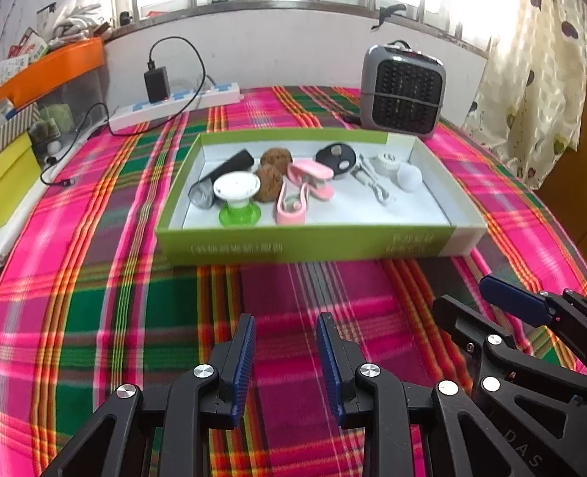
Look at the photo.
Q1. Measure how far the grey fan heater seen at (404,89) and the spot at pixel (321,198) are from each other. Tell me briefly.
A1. Roughly 21.1 centimeters.

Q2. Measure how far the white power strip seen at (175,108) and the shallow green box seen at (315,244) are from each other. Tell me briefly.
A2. Roughly 39.5 centimeters.

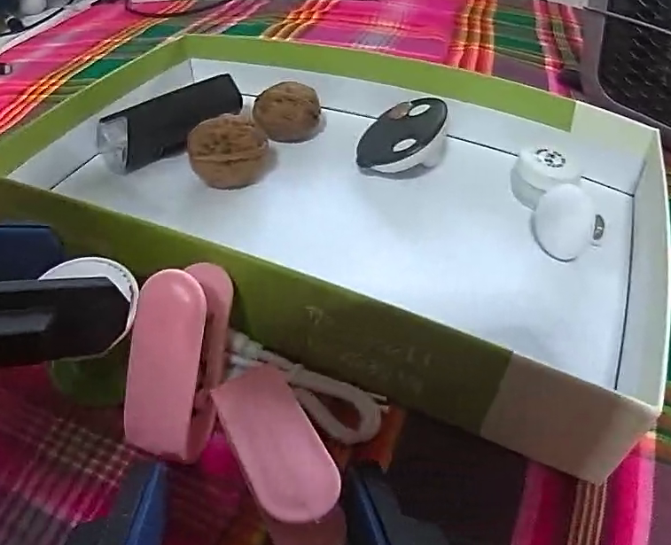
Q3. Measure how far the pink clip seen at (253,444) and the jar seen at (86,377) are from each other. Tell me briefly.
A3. Roughly 6.4 centimeters.

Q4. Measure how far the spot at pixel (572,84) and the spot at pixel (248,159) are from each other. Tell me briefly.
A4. Roughly 22.5 centimeters.

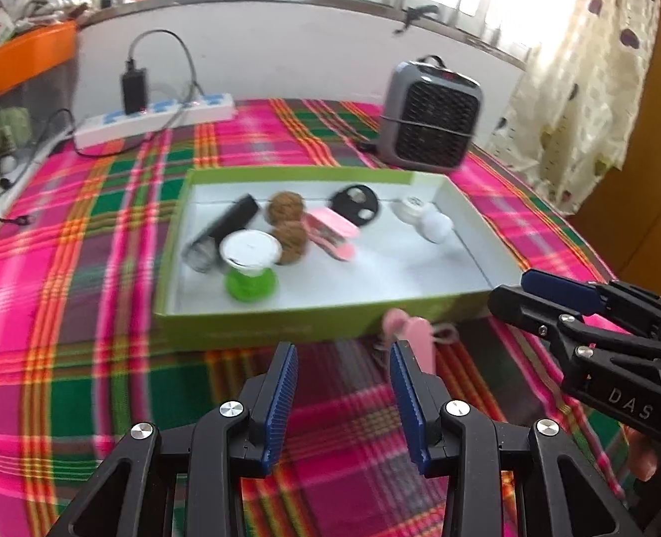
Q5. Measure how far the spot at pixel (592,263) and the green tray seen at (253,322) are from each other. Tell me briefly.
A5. Roughly 41.7 centimeters.

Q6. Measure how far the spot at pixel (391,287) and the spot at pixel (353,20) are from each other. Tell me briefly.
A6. Roughly 55.0 centimeters.

